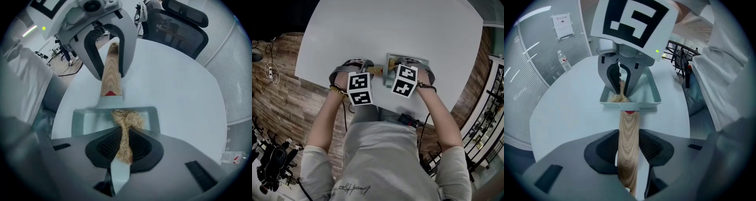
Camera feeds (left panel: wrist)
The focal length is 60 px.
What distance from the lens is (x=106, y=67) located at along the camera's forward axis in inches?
4.26

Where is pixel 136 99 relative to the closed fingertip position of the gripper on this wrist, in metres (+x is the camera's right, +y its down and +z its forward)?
(0.030, -0.051, 0.033)

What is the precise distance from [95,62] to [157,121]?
15.4cm

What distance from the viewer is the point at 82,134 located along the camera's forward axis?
0.342ft

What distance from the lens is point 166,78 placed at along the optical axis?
6.32 inches

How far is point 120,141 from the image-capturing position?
97 mm

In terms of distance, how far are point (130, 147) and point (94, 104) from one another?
0.418 feet

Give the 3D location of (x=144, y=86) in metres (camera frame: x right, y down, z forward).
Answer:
(0.046, -0.032, 0.151)

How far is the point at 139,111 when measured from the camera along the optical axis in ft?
0.385

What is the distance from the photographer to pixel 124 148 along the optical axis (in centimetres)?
9.2

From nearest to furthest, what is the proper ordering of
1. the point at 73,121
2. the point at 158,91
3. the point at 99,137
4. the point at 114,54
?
1. the point at 99,137
2. the point at 73,121
3. the point at 114,54
4. the point at 158,91

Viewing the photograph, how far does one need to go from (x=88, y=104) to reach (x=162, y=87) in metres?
0.203

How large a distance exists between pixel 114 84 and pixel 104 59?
0.162 meters

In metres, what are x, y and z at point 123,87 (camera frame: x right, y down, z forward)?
(-0.009, -0.030, 0.151)

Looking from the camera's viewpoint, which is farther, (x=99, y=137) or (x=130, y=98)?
(x=130, y=98)

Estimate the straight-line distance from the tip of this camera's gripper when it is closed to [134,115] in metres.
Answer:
0.030

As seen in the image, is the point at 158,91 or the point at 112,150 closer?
the point at 112,150

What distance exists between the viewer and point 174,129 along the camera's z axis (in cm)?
11.0

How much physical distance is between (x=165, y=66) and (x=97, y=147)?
0.901 feet

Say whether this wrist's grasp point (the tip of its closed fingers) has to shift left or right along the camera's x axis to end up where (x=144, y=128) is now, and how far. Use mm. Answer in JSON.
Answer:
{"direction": "right", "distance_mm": 41}

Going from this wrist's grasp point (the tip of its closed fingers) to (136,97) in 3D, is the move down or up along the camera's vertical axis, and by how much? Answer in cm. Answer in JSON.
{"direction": "up", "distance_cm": 5.6}

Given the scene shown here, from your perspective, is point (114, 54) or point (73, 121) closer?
point (73, 121)

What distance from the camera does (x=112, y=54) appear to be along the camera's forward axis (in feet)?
0.380

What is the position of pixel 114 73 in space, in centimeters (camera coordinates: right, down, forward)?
(-2.3, -4.9, 10.6)

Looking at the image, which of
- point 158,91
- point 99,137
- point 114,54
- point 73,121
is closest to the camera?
point 99,137

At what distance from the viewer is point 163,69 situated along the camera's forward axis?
0.176 metres

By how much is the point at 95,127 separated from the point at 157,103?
0.152 meters
